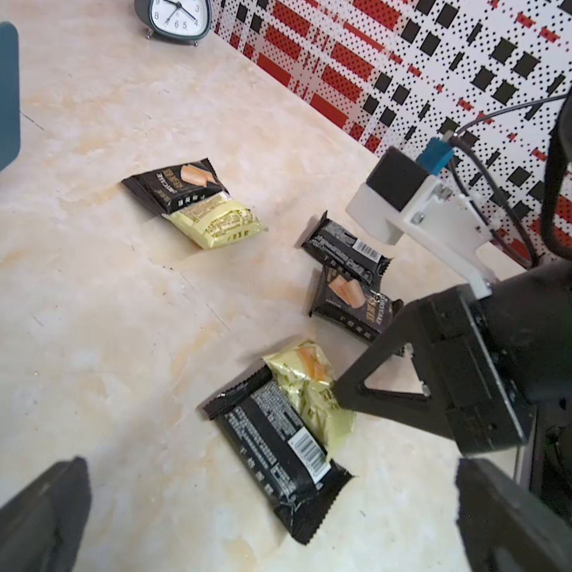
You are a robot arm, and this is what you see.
Give the distance from the end effector fingertips to the black packet near (300, 482). Roughly is fine. Around 15 centimeters
Does the yellow packet near (218, 223) lie left or right of the jaws? Left
Robot, how far forward along the gripper's axis is the yellow packet near (218, 223) from your fingertips? Roughly is fine. Around 22 centimeters
